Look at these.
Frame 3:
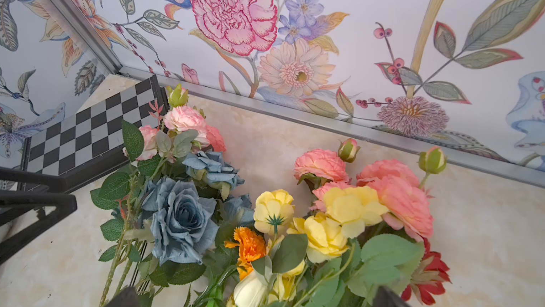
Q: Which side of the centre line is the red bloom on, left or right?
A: right
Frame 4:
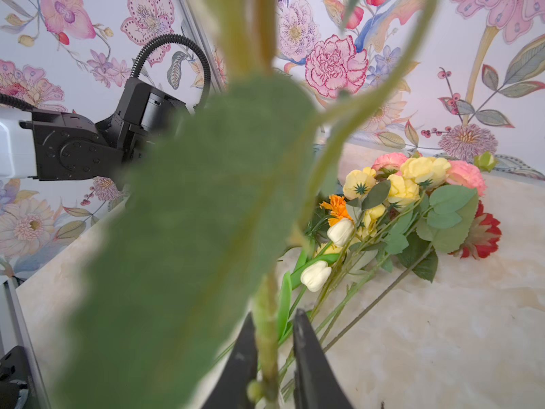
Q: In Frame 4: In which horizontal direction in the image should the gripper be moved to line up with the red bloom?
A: right
